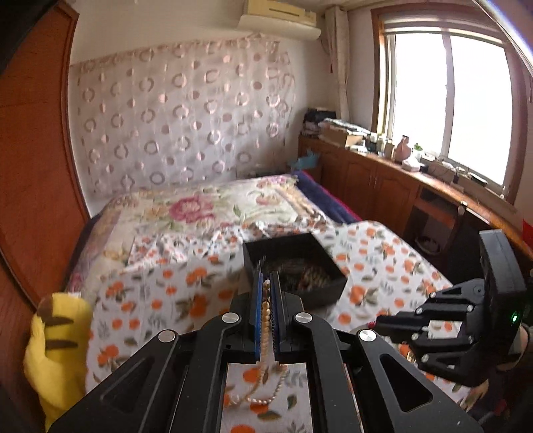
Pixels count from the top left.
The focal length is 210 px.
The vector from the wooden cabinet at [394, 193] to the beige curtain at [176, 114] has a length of 1983 mm.
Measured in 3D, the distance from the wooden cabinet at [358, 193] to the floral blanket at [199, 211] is 1280 mm.
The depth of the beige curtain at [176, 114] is 1590 mm.
